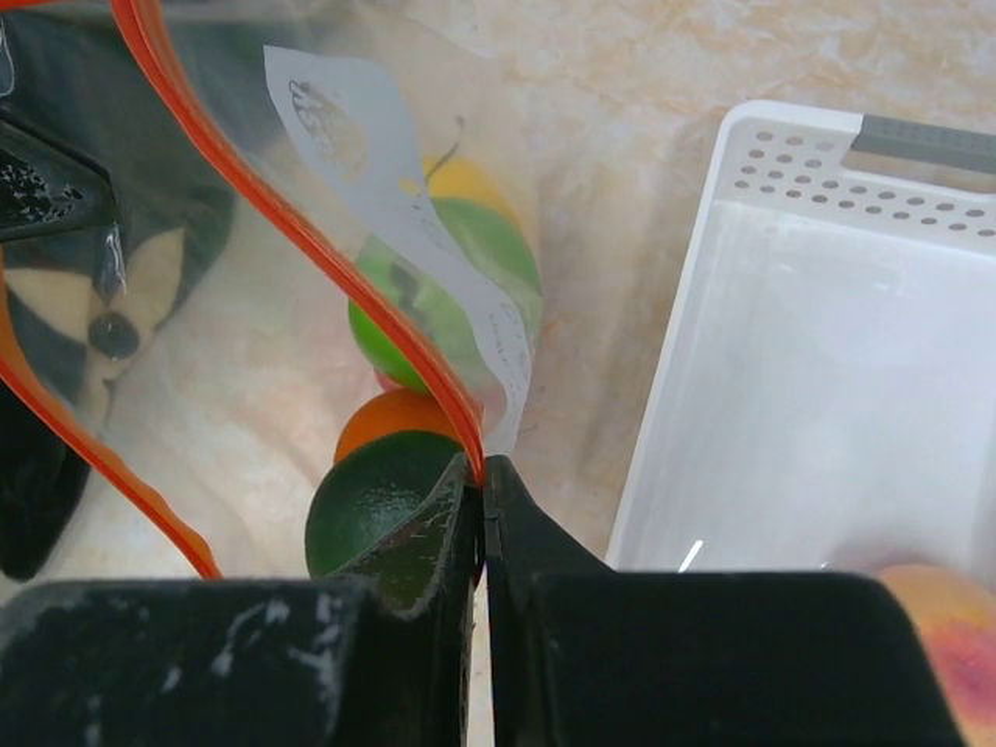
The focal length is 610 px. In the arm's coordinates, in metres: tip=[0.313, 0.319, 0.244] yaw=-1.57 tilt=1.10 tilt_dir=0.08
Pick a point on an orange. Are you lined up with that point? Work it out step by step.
Orange: pixel (396, 411)
Going straight down, the gripper lands at: (543, 495)
Error right in the picture ~ -0.049 m
Error up in the picture ~ 0.028 m
Picture right, in the arm's axes = (cos(yaw), sin(yaw)) = (cos(-1.57), sin(-1.57)) = (0.001, -1.000)
Picture up, in the arm's axes = (-sin(yaw), cos(yaw)) = (1.000, 0.001)
Move = error right * picture right + error up * picture up = -0.049 * (0.001, -1.000) + 0.028 * (1.000, 0.001) = (0.028, 0.049) m
Goal = tip + move = (0.313, 0.319) + (0.028, 0.049) = (0.341, 0.368) m
Length of the move = sqrt(0.028**2 + 0.049**2) = 0.056 m
Lined up (within 0.02 m)? 0.056 >= 0.02, so no
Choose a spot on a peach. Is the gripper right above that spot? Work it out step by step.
Peach: pixel (953, 613)
Going straight down, the gripper lands at: (543, 495)
Error right in the picture ~ 0.187 m
Error up in the picture ~ -0.054 m
Picture right, in the arm's axes = (cos(yaw), sin(yaw)) = (cos(-1.57), sin(-1.57)) = (0.001, -1.000)
Picture up, in the arm's axes = (-sin(yaw), cos(yaw)) = (1.000, 0.001)
Move = error right * picture right + error up * picture up = 0.187 * (0.001, -1.000) + (-0.054) * (1.000, 0.001) = (-0.054, -0.187) m
Goal = tip + move = (0.313, 0.319) + (-0.054, -0.187) = (0.259, 0.132) m
Length of the move = sqrt((-0.054)**2 + (-0.187)**2) = 0.195 m
Lined up (within 0.02 m)? 0.195 >= 0.02, so no
